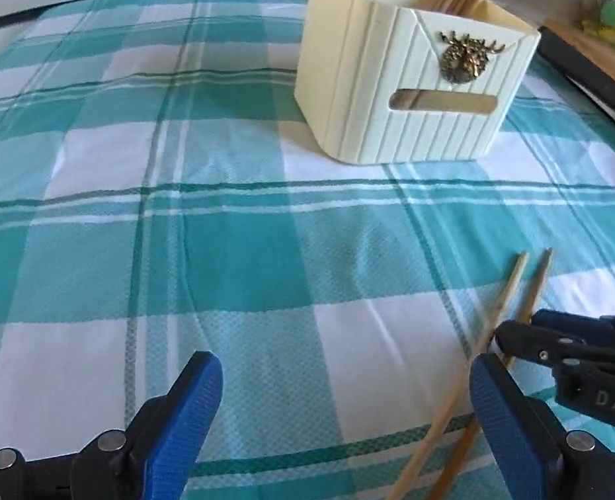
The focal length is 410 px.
[request] What's the camera depth reading for the cream utensil box near (x=413, y=72)?
[reply] 24.3cm
[request] How far is the teal checked tablecloth near (x=149, y=237) from me, looking through this camera?
[reply] 22.9cm
[request] So which is further, the spot at (x=40, y=220) or the spot at (x=386, y=460)?
[reply] the spot at (x=40, y=220)
[request] Let me know the depth of the spot at (x=276, y=161).
[reply] 28.8cm
[request] Which is farther away in this picture, the spot at (x=203, y=105) or the spot at (x=422, y=53)?
[reply] the spot at (x=203, y=105)
[request] Depth to the spot at (x=596, y=41), please.
[reply] 54.8cm
[request] please estimate depth for the spot at (x=535, y=14)
[reply] 66.7cm
